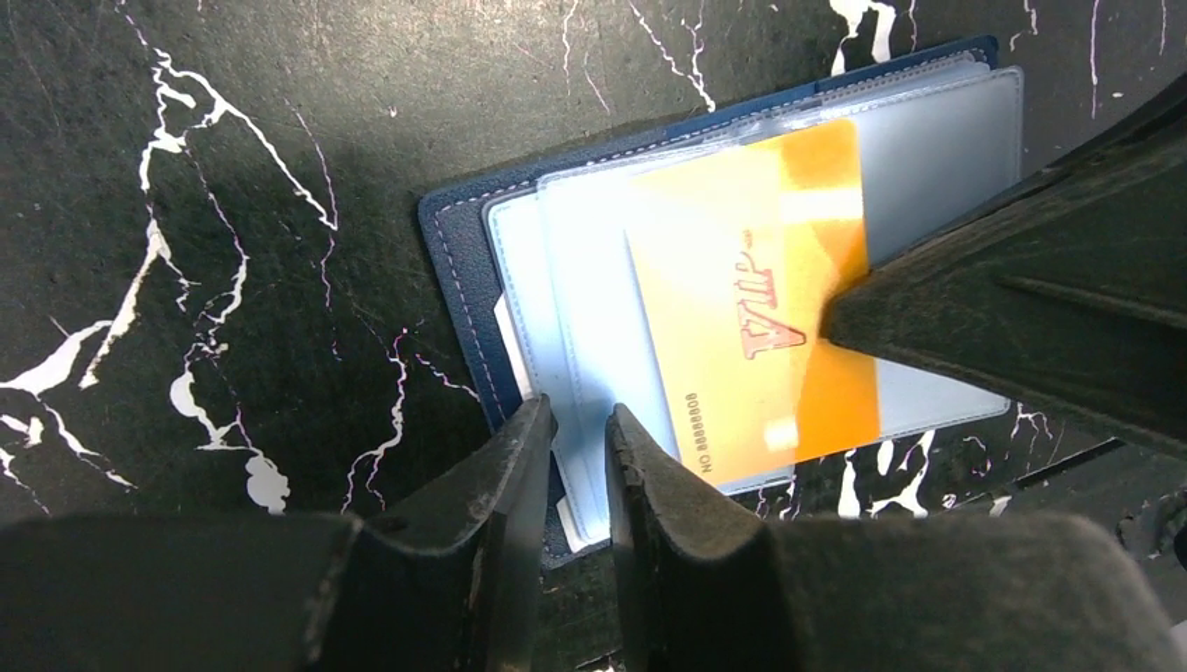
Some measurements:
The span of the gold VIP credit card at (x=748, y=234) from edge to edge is 50 millimeters.
